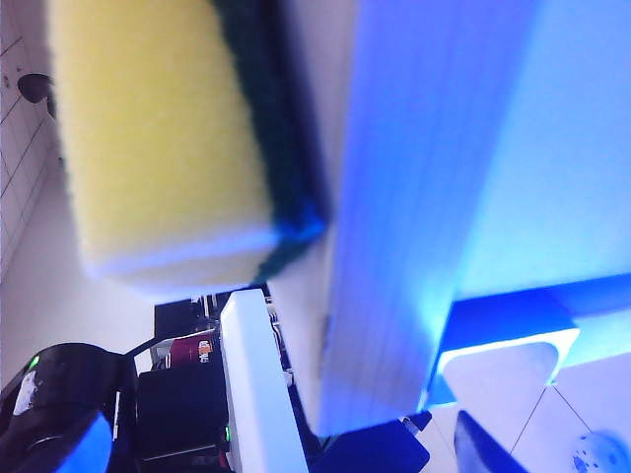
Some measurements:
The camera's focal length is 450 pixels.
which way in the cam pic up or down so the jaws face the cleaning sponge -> Up.
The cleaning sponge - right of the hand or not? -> No.
